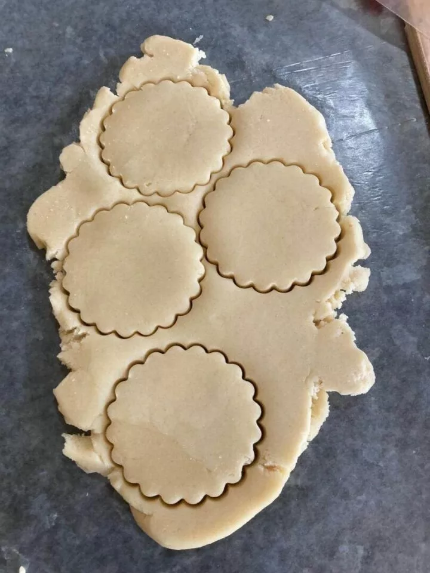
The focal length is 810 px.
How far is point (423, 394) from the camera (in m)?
0.420
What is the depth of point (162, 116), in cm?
43.2
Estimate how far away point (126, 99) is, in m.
0.437
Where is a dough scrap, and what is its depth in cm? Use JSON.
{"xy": [221, 308], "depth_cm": 40.1}
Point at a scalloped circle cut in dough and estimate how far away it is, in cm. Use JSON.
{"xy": [178, 421], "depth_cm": 38.4}
